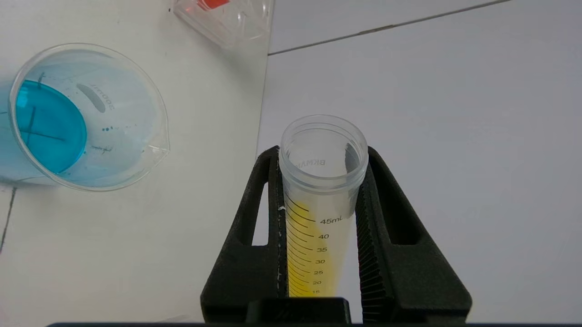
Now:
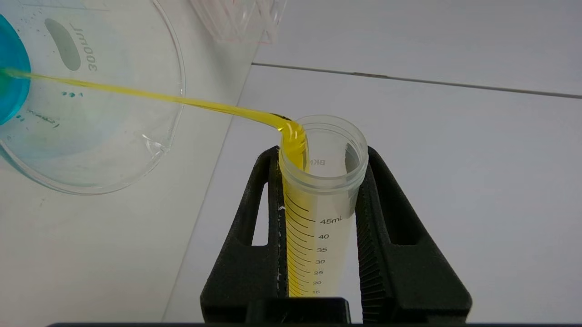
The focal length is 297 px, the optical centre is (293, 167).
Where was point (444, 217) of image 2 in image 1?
[474, 154]
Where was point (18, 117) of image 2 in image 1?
[84, 152]
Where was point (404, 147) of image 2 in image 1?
[422, 93]
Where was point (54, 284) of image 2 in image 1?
[142, 263]
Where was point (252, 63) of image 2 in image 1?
[268, 54]
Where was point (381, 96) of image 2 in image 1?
[390, 48]
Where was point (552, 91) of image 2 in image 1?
out of view
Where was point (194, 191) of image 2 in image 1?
[240, 180]
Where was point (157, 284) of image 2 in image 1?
hidden
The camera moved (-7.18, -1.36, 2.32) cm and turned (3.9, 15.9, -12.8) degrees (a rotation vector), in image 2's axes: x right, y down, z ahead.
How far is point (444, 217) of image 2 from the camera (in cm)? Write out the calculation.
In image 1: (474, 154)
Lens distortion: small
Without the rotation = (474, 154) rotated by (-3.9, -15.9, 12.8) degrees = (373, 202)
Shift in x = 373 - 444 = -71 px
Pixels from centre = 373 - 293 = 80 px
Depth = (focal length × move right - pixels from centre × move ahead) / shift = (297 × (-7.18) - 80 × 2.32) / (-71) = (-2132.46 - 185.6) / (-71) = -2318.06 / (-71) = 32.6 cm
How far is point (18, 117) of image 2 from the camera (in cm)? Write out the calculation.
In image 1: (84, 152)
Lens distortion: small
Without the rotation = (84, 152) rotated by (-3.9, -15.9, 12.8) degrees = (-61, 101)
Shift in x = -61 - 18 = -79 px
Pixels from centre = -61 - 293 = -354 px
Depth = (focal length × move right - pixels from centre × move ahead) / shift = (297 × (-7.18) - (-354) × 2.32) / (-79) = (-2132.46 - (-821.28)) / (-79) = -1311.18 / (-79) = 16.6 cm
